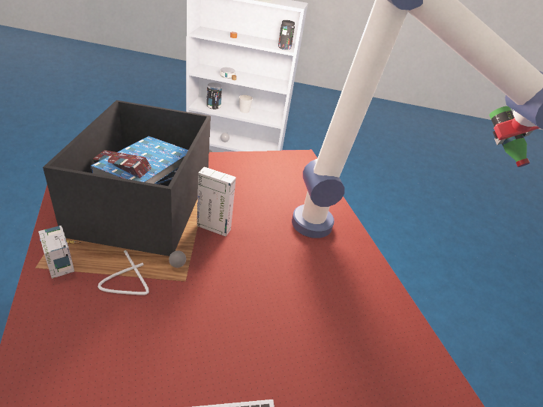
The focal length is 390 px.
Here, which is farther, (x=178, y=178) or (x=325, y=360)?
(x=178, y=178)

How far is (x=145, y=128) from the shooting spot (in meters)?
1.230

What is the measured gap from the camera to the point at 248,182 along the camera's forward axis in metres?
1.322

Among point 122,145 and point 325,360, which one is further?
point 122,145

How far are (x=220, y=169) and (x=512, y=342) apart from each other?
1496 mm

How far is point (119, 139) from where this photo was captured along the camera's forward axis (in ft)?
4.081

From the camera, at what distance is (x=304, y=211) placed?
114.1cm

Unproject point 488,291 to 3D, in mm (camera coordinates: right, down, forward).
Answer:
(1085, 442, 1972)

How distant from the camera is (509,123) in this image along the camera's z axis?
39.80 inches

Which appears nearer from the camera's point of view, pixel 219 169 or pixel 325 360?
pixel 325 360

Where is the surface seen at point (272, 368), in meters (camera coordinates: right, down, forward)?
(0.002, 0.341, 0.808)

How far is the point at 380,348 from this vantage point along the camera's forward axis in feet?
2.897

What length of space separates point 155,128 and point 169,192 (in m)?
0.431

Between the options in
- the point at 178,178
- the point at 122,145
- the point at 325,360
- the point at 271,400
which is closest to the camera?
the point at 271,400

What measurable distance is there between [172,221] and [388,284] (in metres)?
0.588

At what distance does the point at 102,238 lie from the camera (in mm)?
994

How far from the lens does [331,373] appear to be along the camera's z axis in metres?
0.818

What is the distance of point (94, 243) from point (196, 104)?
4.660 ft

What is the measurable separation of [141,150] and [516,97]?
0.944m

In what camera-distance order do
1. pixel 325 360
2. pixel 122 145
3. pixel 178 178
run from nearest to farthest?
pixel 325 360, pixel 178 178, pixel 122 145

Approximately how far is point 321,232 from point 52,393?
0.740m

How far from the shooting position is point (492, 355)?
1.677 meters

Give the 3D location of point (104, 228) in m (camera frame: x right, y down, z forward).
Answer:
(-0.423, 0.064, 0.972)
